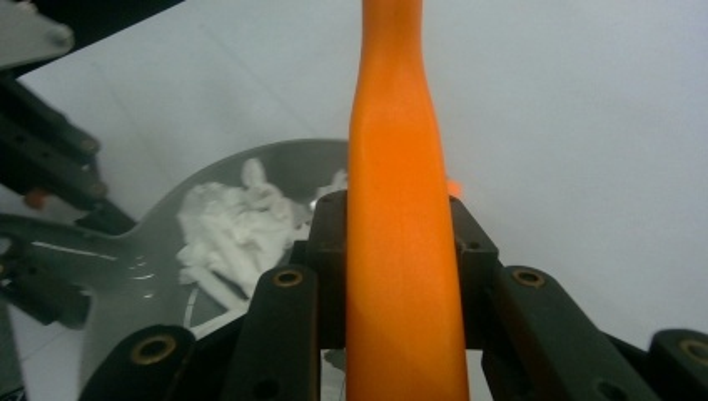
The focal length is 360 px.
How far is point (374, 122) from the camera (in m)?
0.089
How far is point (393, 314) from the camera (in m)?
0.070
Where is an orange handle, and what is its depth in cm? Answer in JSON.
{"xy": [406, 366], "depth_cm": 6.7}
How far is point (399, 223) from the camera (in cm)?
7.8
